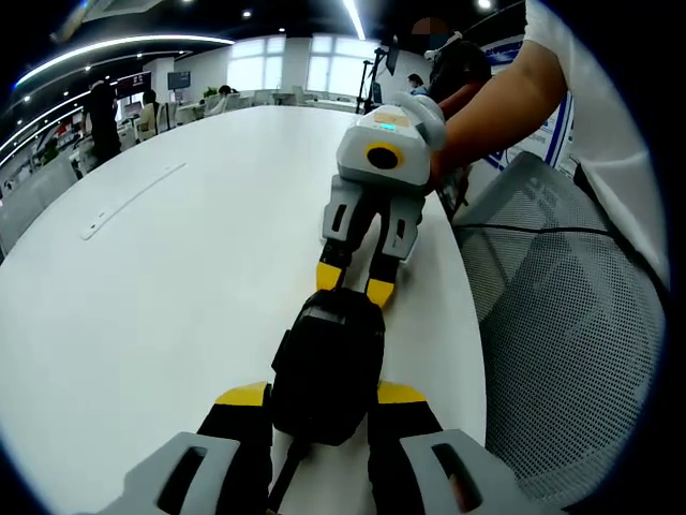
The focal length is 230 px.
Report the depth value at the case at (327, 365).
8.8 cm.
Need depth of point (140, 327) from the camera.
15.5 cm.
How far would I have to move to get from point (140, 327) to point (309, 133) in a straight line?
71.5 cm.
